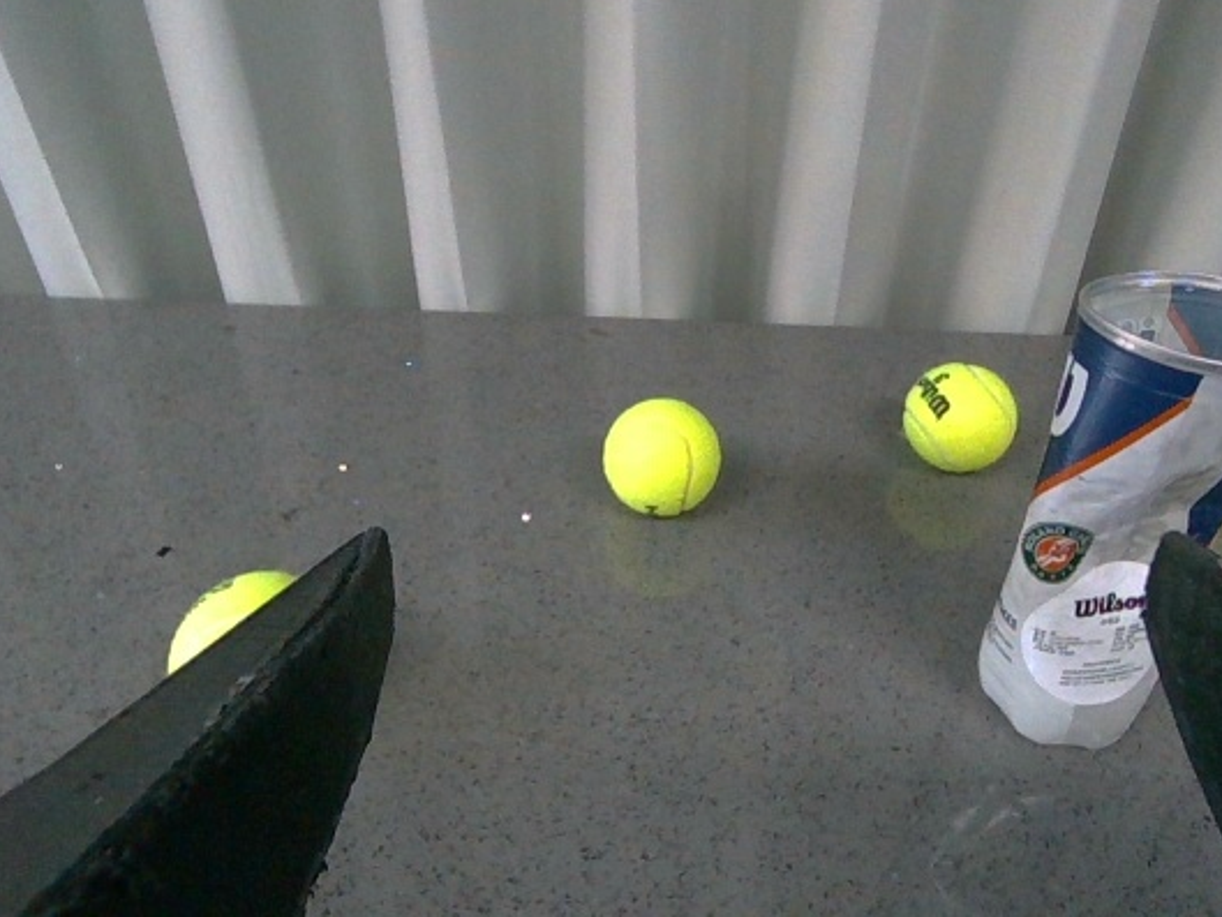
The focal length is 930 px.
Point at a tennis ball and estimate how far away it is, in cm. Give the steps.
Position in the image: (661, 453)
Opposite edges: (661, 398), (661, 516)
Size in the image = 516 - 398 = 118 px
Real size ≈ 6.6 cm
Distance = focal length · real size / size in the image = 930 · 6.6 / 118 = 52.0 cm
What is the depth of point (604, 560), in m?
0.50
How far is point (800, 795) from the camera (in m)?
0.39
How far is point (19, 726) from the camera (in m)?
0.39
